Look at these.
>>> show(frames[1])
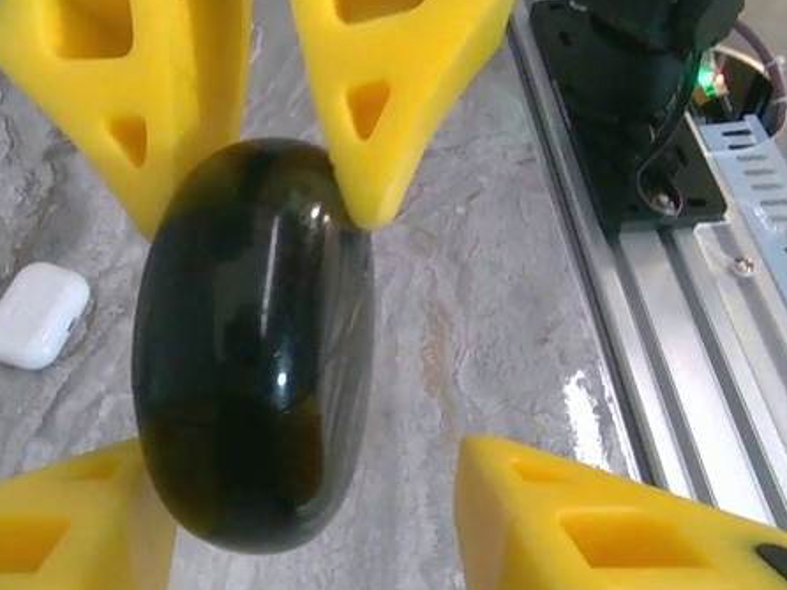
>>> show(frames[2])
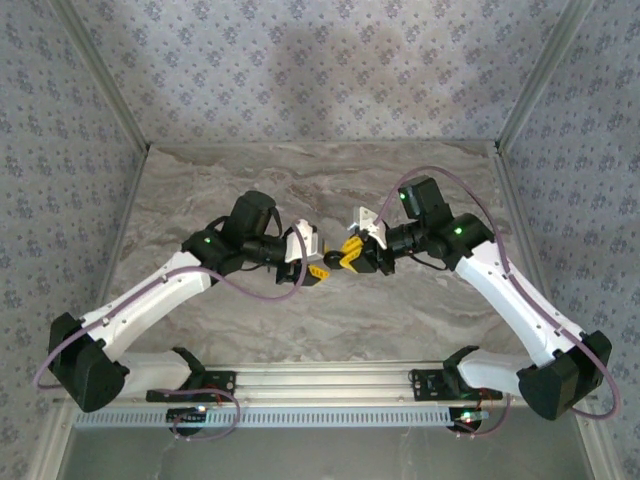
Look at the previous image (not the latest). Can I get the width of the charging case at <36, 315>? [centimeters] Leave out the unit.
4.2
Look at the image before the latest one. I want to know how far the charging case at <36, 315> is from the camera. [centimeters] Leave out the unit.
36.9
